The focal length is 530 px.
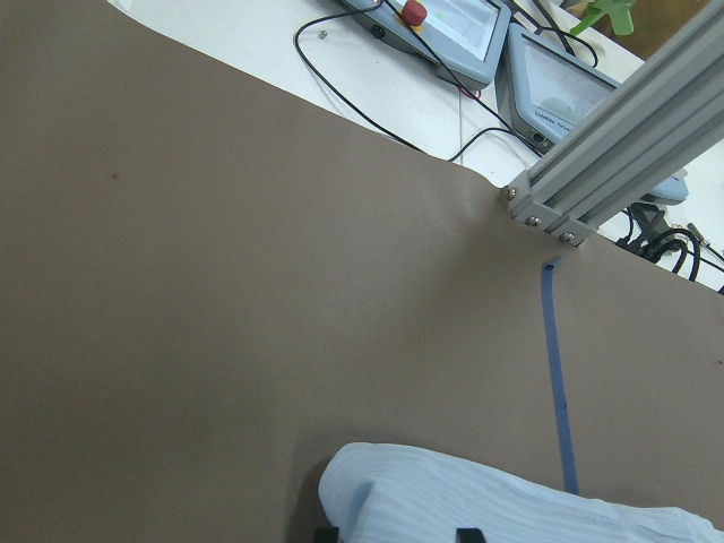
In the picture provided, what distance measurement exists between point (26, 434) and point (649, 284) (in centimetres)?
44.3

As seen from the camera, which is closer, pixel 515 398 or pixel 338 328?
pixel 338 328

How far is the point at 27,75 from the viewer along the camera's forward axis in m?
0.266

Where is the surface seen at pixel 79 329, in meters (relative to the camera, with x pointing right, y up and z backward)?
(-0.117, -0.023, -0.218)

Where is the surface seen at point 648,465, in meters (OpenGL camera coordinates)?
(0.182, -0.121, -0.333)

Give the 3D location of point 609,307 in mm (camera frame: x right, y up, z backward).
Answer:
(186, -25, -397)

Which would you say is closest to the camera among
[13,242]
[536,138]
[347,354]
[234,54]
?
[13,242]

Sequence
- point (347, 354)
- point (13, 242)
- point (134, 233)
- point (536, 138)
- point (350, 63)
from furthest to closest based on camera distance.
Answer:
point (536, 138) → point (350, 63) → point (347, 354) → point (134, 233) → point (13, 242)

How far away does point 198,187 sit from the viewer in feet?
0.919

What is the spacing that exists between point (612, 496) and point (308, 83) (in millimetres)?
443

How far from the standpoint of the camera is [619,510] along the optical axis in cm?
28.5

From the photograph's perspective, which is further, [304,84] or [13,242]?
[304,84]

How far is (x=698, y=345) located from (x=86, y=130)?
46.4 cm

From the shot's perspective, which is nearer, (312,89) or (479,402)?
(479,402)

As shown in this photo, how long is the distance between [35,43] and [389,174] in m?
0.214

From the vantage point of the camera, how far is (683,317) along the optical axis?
43.9cm

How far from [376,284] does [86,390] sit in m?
0.156

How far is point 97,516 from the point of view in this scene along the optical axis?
190 millimetres

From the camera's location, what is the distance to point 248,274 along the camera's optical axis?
0.268 m

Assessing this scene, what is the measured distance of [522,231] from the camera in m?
0.388

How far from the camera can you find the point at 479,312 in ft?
1.083

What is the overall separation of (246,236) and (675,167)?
272mm

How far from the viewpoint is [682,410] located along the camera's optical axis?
1.237 ft
